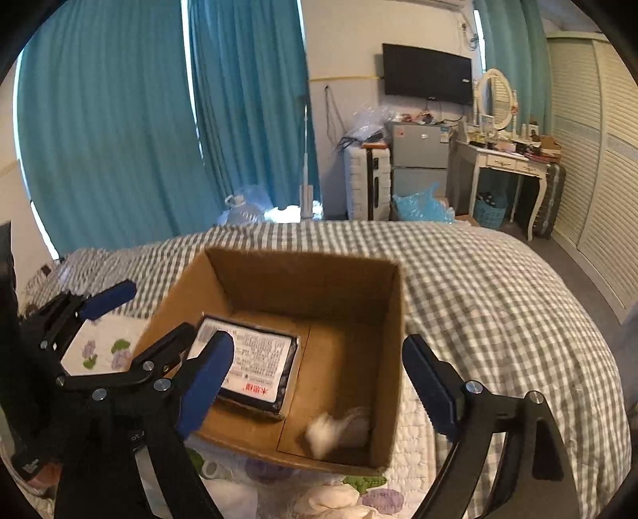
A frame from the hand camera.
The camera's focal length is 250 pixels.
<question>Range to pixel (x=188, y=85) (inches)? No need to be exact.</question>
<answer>Approximately 53 inches.</answer>
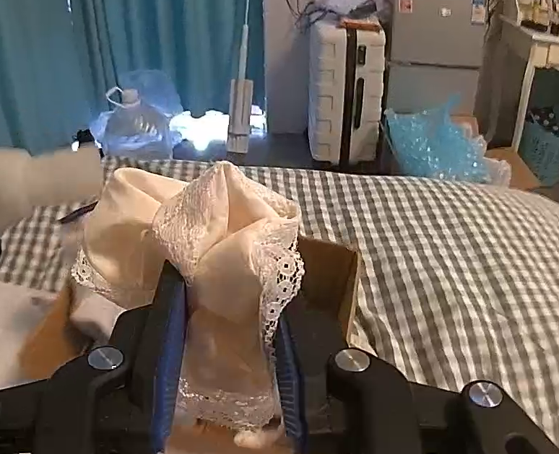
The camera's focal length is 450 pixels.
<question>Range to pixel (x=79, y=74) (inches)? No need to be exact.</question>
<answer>Approximately 77 inches.</answer>
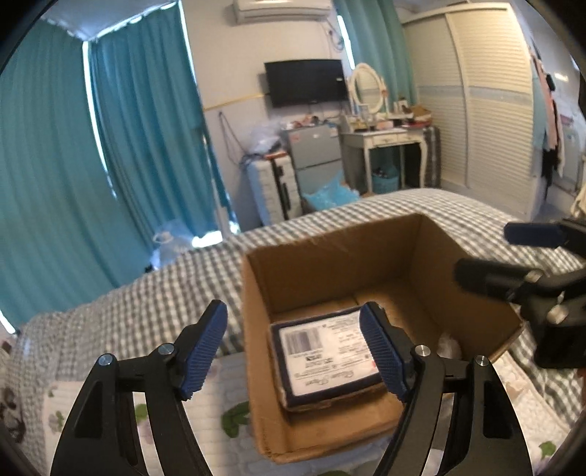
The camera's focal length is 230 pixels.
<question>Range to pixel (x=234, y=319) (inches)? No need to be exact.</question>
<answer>Approximately 11 inches.</answer>
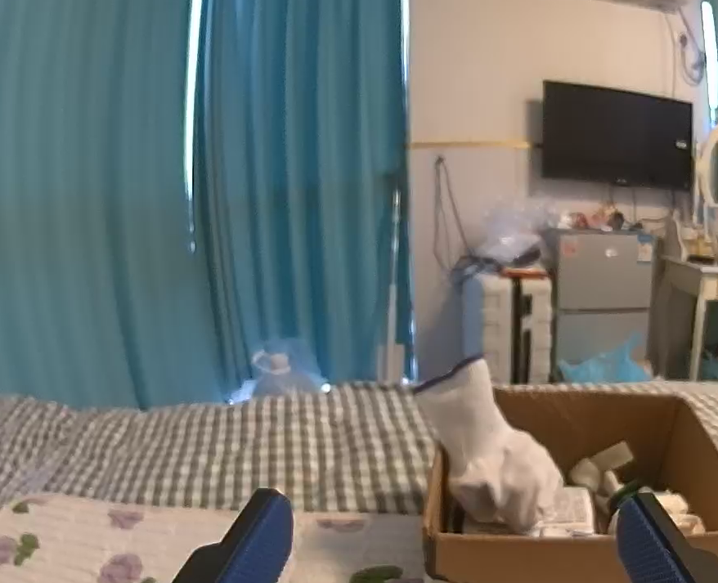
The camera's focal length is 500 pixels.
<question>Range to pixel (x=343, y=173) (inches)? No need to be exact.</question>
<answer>Approximately 85 inches.</answer>
